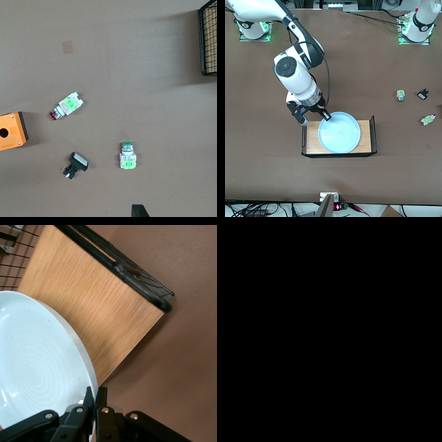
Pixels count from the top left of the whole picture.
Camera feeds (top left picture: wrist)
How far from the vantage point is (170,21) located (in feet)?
1.909

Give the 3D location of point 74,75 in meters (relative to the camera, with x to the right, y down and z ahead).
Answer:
(-0.083, -0.079, 0.566)

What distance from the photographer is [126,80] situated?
0.582 m

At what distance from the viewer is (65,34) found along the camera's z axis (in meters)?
0.556

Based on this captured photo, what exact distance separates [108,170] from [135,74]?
251 millimetres

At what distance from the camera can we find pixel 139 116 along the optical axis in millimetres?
592

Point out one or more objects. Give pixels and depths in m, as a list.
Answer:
- red button (66,106): 0.545 m

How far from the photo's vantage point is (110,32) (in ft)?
1.862

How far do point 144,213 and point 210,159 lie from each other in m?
0.549

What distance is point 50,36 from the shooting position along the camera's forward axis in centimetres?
55.2

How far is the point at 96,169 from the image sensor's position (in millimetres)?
592

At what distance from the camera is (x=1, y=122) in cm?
49.5

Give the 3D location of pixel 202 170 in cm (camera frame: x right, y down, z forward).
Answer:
(24.1, 16.1, 62.2)

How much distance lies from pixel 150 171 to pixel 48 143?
27.5 cm

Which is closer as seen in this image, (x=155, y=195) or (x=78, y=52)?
(x=78, y=52)

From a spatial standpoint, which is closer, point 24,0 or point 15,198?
point 24,0

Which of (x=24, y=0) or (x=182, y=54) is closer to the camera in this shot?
(x=24, y=0)
